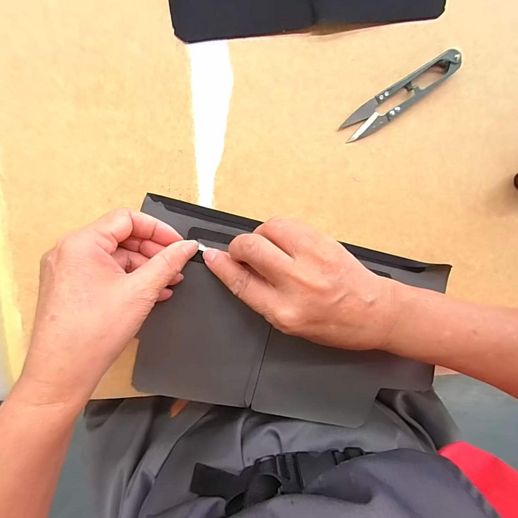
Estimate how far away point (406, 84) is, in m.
0.238
